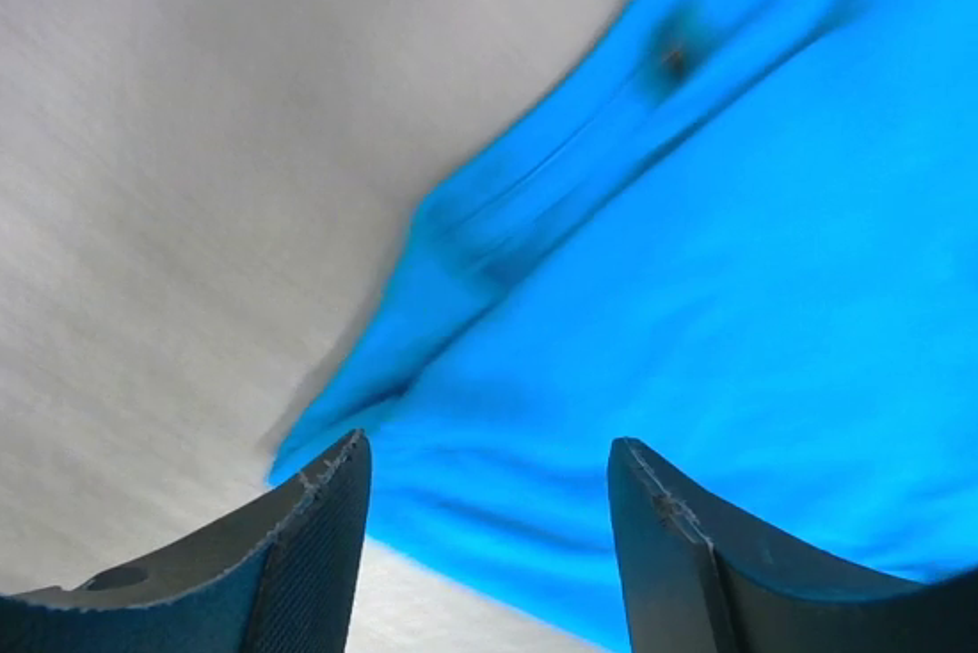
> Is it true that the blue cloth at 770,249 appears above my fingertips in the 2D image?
Yes.
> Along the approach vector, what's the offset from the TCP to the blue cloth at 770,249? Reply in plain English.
Measured along the approach axis, the fingertips are short of the blue cloth at 770,249 by 0.082 m.
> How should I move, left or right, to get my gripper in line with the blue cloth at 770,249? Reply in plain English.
Relative to the end effector, the blue cloth at 770,249 falls on the right.
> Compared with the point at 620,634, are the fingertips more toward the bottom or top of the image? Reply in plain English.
The fingertips are closer to the top edge than the point at 620,634.
